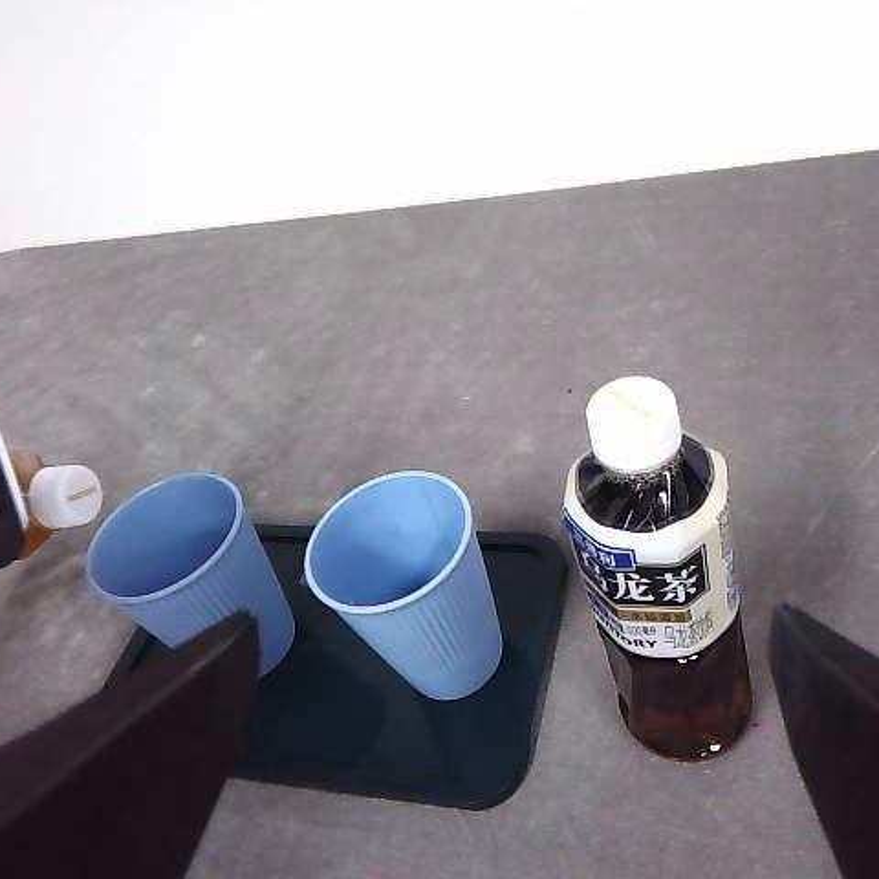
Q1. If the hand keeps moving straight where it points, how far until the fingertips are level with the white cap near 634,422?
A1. The white cap near 634,422 is 14.8 centimeters ahead.

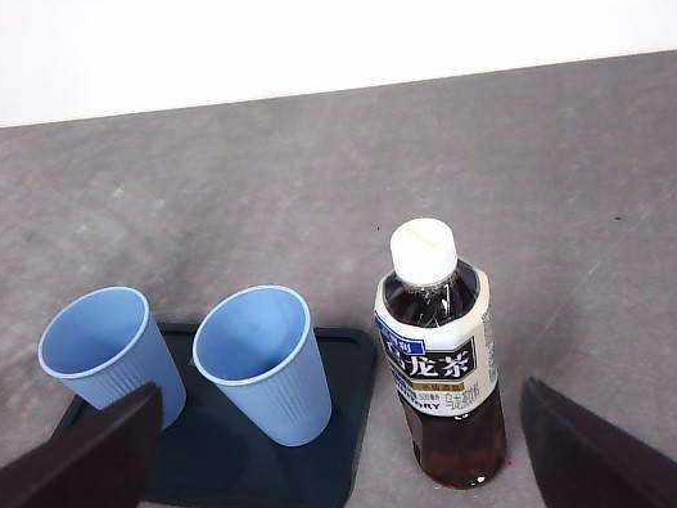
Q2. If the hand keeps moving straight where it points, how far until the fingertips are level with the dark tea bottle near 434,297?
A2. The dark tea bottle near 434,297 is 15.0 centimeters ahead.

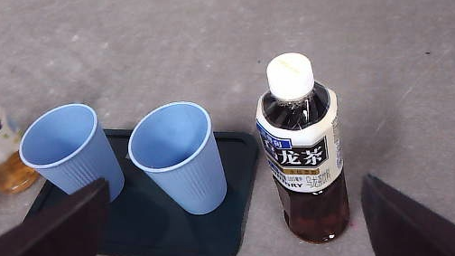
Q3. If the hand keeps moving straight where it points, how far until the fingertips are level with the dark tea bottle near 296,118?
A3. The dark tea bottle near 296,118 is 15.0 centimeters ahead.

